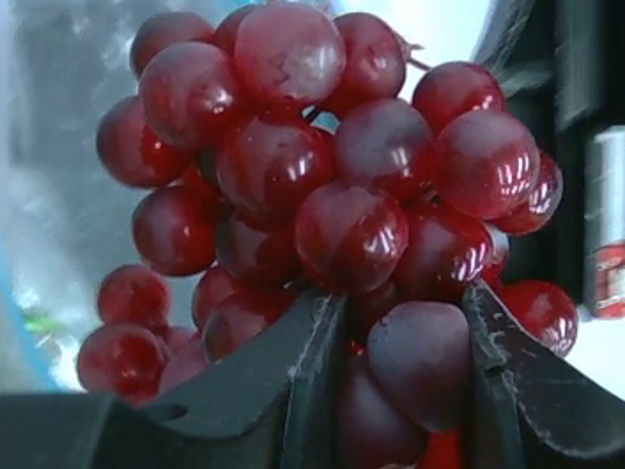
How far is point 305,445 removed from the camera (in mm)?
81

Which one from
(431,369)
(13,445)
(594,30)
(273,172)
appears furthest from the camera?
(594,30)

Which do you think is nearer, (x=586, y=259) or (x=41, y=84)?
(x=586, y=259)

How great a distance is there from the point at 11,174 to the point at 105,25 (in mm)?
124

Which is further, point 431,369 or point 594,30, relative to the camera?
point 594,30

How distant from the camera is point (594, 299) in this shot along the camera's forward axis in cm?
17.0

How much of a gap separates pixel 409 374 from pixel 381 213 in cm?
3.1

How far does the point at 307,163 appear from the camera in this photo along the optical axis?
0.133 meters

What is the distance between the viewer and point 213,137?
0.140m

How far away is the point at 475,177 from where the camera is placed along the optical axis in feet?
0.419

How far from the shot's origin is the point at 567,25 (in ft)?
0.523

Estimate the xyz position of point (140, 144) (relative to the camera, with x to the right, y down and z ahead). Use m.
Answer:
(-0.035, -0.019, 0.148)

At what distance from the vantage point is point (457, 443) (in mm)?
121

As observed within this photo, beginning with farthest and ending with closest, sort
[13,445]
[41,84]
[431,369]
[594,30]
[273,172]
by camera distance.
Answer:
1. [41,84]
2. [594,30]
3. [273,172]
4. [431,369]
5. [13,445]

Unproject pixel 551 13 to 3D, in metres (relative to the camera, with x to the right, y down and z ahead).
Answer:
(0.060, -0.056, 0.166)

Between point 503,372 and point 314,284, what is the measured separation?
0.172 ft

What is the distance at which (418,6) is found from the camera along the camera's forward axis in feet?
2.303

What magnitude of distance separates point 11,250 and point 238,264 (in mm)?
290

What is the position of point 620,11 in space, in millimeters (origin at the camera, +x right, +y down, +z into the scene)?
(76, -55, 159)

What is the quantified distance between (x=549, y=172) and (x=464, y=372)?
0.053 meters

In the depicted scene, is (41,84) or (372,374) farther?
(41,84)

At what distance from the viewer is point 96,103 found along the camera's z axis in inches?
17.80
